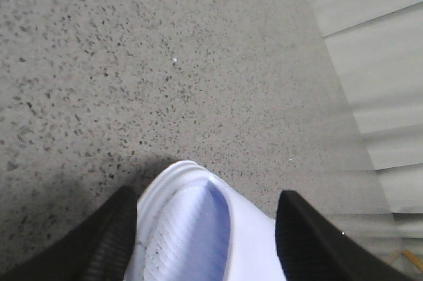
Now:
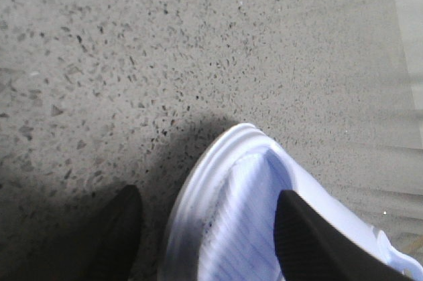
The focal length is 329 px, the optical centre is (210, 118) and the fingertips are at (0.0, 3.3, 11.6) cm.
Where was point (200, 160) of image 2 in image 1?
[141, 195]
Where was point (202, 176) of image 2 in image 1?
[144, 208]
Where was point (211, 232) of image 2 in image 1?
[158, 258]
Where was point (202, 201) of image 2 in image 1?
[143, 230]
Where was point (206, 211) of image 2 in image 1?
[148, 237]
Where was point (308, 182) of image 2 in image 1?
[249, 210]
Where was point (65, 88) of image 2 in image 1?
[18, 147]
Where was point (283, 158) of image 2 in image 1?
[221, 188]
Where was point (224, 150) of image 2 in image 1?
[163, 184]
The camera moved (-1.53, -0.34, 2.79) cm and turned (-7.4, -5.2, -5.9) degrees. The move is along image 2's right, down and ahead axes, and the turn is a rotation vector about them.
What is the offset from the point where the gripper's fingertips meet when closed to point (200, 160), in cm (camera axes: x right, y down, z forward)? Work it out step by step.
Same point in image 1: (141, 195)
Lens distortion: small
Without the rotation = (141, 195) rotated by (7.4, 5.2, 5.9) degrees = (168, 145)
Parallax in x = 168 - 200 = -32 px
Pixels from centre = 168 - 210 = -42 px
Depth = (focal length * move right - pixels from centre * move ahead) / parallax = (329 * (-1.53) - (-42) * 2.79) / (-32) = (-503.37 - (-117.18)) / (-32) = -386.19 / (-32) = 12.1 cm
Right of the camera = (x - centre x) * depth / focal length = (200 - 210) * 12.1 / 329 = -0.4 cm
Down from the camera = (y - centre y) * depth / focal length = (160 - 118) * 12.1 / 329 = 1.5 cm
Offset = (right, down, depth) - fingertips = (-0.4, 1.5, 12.1) - (0.0, 3.3, 11.6) = (-0.4, -1.8, 0.5) cm
Would closing now pinch that exact spot? maybe
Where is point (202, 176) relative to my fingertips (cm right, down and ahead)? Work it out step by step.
Same point in image 1: (144, 208)
Lens distortion: small
Without the rotation = (144, 208) rotated by (7.4, 5.2, 5.9) degrees = (169, 157)
Parallax in x = 169 - 202 = -33 px
Pixels from centre = 169 - 210 = -41 px
Depth = (focal length * move right - pixels from centre * move ahead) / parallax = (329 * (-1.53) - (-41) * 2.79) / (-33) = (-503.37 - (-114.39)) / (-33) = -388.98 / (-33) = 11.8 cm
Right of the camera = (x - centre x) * depth / focal length = (202 - 210) * 11.8 / 329 = -0.3 cm
Down from the camera = (y - centre y) * depth / focal length = (176 - 118) * 11.8 / 329 = 2.1 cm
Offset = (right, down, depth) - fingertips = (-0.3, 2.1, 11.8) - (0.0, 3.3, 11.6) = (-0.3, -1.2, 0.2) cm
Would closing now pinch that exact spot? maybe
